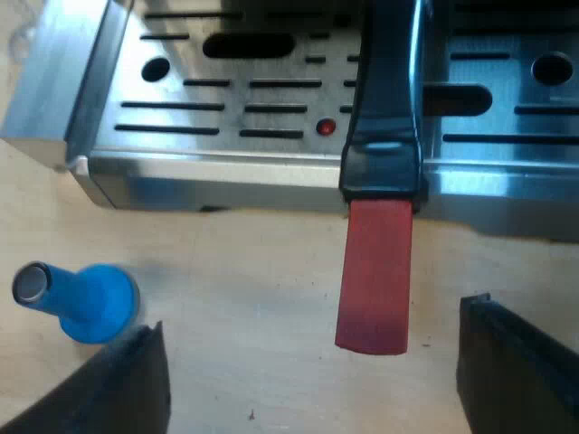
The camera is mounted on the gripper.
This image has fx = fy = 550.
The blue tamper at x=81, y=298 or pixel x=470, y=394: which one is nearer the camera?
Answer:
pixel x=470, y=394
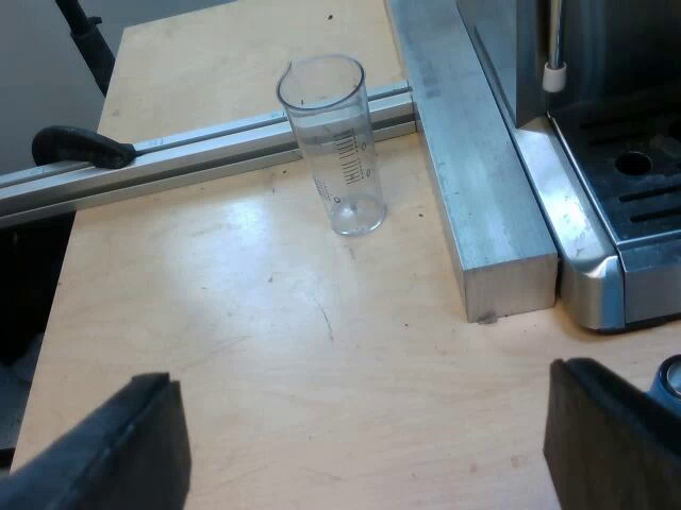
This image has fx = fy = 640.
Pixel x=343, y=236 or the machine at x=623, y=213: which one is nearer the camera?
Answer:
the machine at x=623, y=213
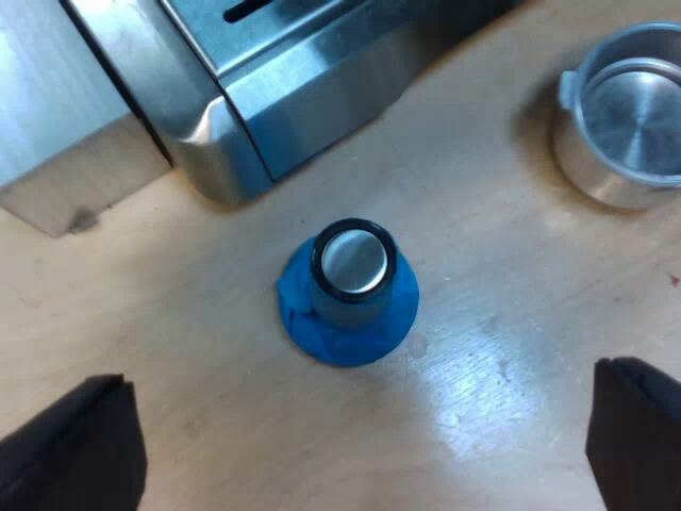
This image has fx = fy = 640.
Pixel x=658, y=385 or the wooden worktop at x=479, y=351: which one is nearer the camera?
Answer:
pixel x=658, y=385
